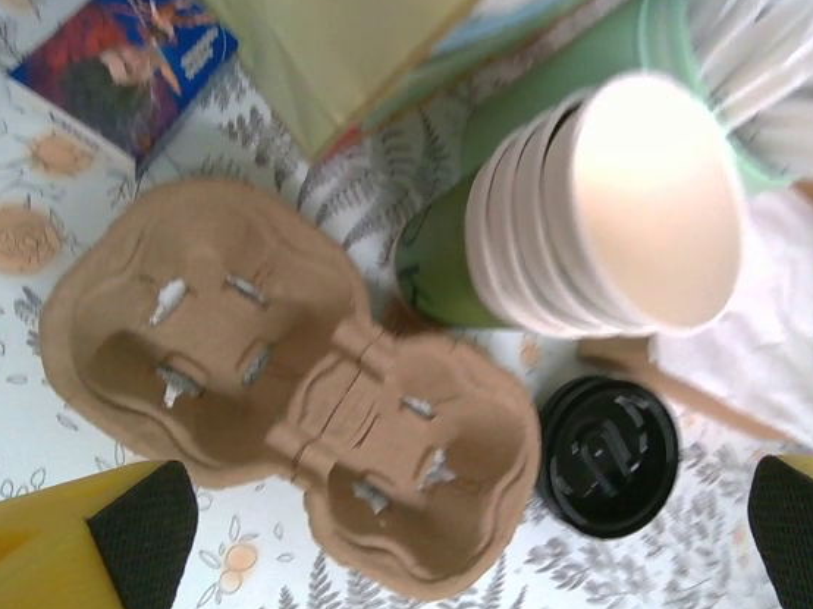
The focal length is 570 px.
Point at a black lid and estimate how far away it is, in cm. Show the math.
Location: (609, 432)
Edges: (605, 538), (612, 379)
Apparent size = sqrt((612 - 605)^2 + (538 - 379)^2) = 159 px
Physical size: about 8.8 cm
Depth = focal length * physical size / apparent size = 570 * 8.8 / 159 = 31.5 cm
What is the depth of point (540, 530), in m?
0.332
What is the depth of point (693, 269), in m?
0.216
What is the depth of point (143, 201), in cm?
20.8
